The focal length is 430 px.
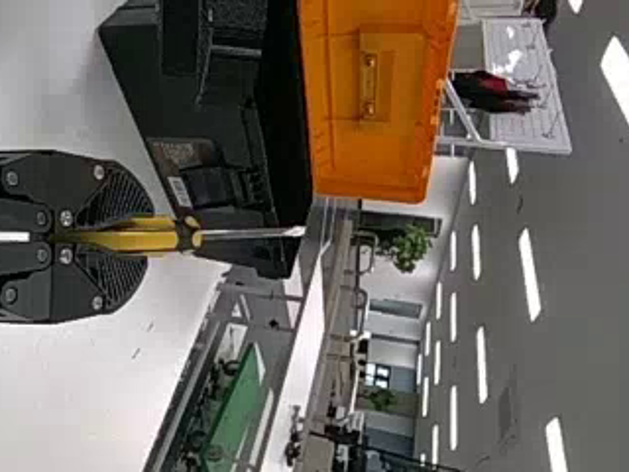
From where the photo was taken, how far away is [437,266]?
10.25 metres

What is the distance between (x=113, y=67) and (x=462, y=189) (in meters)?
9.92

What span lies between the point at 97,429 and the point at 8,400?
0.14 m

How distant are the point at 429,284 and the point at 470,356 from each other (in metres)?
2.82

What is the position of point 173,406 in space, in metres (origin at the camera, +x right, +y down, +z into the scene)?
(-0.727, 0.878, 2.152)

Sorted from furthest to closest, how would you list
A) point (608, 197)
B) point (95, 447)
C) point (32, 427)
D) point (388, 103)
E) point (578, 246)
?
point (578, 246), point (608, 197), point (388, 103), point (95, 447), point (32, 427)

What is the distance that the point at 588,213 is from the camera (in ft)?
13.57

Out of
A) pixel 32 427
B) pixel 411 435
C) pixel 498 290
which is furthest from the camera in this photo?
pixel 411 435

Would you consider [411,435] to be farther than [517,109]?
Yes

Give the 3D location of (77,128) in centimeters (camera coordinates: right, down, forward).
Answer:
(-21.2, -9.6, 36.5)

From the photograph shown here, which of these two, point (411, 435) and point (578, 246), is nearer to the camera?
point (578, 246)

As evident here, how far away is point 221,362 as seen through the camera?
2.86 m

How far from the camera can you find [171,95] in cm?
40.2

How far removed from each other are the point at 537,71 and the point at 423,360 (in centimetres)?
1024.8

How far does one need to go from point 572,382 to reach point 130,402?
174.95 inches

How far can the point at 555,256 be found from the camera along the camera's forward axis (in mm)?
4753

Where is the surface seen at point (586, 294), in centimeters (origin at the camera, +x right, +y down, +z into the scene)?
(241.2, 51.7, 395.9)

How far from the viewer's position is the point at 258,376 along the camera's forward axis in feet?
10.30

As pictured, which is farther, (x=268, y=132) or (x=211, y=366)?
(x=211, y=366)

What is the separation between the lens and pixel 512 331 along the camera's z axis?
581.3 centimetres

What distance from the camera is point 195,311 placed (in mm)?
641

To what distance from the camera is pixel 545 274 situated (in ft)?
16.30

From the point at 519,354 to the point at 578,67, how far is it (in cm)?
336.5
